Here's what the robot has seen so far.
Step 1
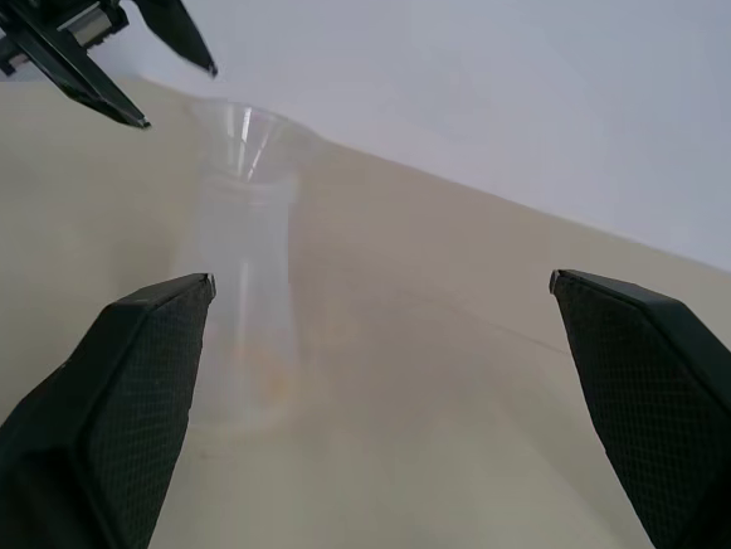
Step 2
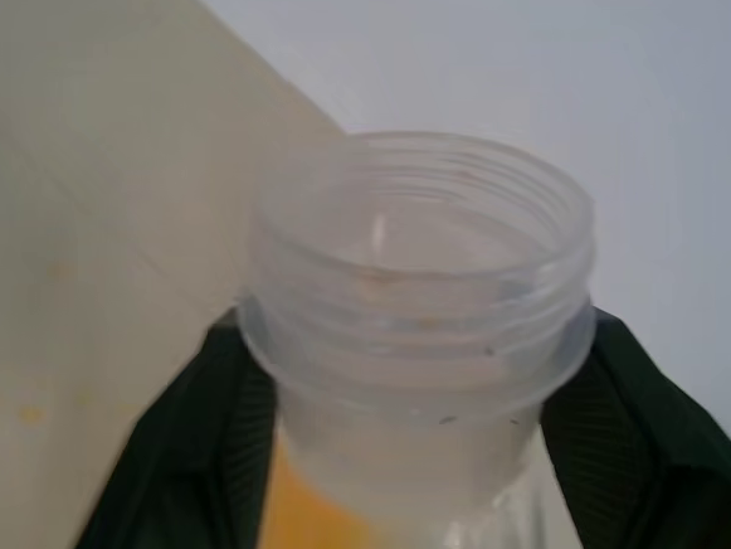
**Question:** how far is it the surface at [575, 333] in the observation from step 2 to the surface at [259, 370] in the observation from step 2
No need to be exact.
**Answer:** 2 in

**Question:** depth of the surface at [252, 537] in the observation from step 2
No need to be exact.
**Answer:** 3 in

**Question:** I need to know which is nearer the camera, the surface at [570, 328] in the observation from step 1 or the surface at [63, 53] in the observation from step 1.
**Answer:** The surface at [570, 328] in the observation from step 1

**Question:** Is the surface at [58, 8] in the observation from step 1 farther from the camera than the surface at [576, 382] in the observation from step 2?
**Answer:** Yes

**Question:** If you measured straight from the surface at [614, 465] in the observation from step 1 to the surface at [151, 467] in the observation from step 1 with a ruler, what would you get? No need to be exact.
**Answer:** 3 in

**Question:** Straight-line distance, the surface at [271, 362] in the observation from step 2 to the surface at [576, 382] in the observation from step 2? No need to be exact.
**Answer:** 2 in

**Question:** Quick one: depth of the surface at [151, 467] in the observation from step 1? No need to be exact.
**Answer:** 3 in

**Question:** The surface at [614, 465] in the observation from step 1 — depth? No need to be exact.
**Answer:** 3 in

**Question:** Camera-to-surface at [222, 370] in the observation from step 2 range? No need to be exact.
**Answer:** 3 in

